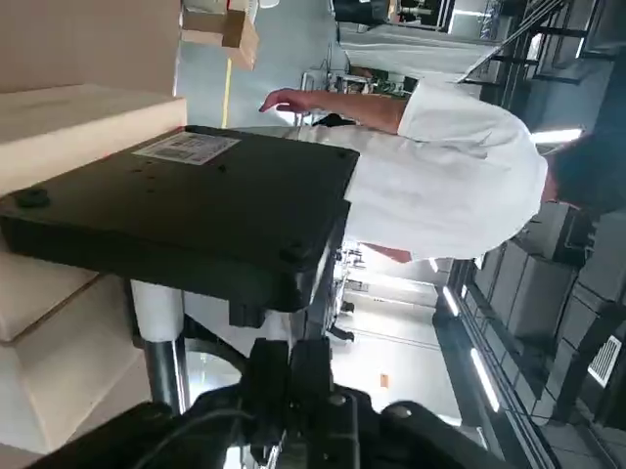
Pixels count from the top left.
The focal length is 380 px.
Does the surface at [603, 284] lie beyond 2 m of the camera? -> Yes.
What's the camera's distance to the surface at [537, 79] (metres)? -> ~5.377 m.
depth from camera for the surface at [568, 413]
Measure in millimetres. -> ~3812 mm.
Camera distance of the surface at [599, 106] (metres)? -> ~4.149 m.
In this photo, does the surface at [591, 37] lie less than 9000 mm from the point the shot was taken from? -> Yes.
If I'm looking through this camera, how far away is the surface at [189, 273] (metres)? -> ~0.159 m.
